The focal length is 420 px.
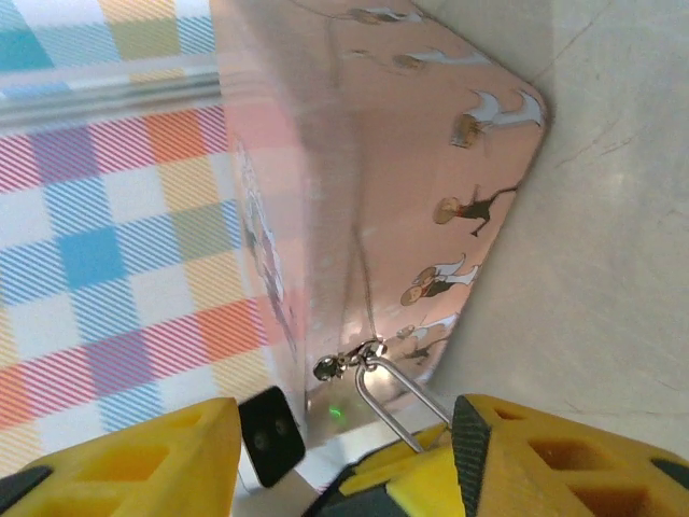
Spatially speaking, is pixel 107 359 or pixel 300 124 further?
pixel 107 359

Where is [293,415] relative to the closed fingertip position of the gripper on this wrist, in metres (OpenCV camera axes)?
(-0.027, 0.052, 0.145)

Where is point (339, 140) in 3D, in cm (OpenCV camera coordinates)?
(0.0, -3.5, 12.4)

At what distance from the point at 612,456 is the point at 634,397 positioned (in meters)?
0.099

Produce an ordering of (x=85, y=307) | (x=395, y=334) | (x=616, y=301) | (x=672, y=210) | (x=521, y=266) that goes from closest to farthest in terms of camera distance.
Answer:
(x=672, y=210), (x=616, y=301), (x=521, y=266), (x=395, y=334), (x=85, y=307)

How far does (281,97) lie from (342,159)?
31 mm

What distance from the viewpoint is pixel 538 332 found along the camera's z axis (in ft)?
0.581

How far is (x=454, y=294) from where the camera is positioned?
0.660 ft

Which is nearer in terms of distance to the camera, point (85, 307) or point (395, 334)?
point (395, 334)

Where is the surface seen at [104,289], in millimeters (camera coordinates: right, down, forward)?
(-378, 47, 678)

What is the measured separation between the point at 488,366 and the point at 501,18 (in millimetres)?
160

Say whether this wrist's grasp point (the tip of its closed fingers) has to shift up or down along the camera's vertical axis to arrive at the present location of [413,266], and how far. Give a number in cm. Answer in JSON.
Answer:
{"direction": "up", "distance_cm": 3.2}

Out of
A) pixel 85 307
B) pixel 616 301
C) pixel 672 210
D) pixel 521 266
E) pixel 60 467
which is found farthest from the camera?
pixel 85 307

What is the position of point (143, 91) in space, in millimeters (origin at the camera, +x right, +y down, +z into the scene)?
(-328, -284, 704)

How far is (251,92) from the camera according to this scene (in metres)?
0.169

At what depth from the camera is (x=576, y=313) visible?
6.13 inches

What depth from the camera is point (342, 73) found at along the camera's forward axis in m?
0.139

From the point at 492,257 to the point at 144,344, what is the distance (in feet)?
2.099

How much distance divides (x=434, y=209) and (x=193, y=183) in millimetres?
664

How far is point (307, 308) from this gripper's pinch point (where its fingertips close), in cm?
7.6

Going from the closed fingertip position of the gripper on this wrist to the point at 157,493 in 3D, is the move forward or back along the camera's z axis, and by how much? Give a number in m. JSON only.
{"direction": "back", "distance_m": 0.036}

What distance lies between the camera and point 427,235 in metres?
0.159

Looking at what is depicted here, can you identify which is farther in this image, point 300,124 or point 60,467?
point 300,124

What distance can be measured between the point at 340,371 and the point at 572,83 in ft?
0.489

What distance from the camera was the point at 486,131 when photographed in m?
0.135

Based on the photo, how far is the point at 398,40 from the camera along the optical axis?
0.157 m

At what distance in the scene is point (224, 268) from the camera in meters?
0.733
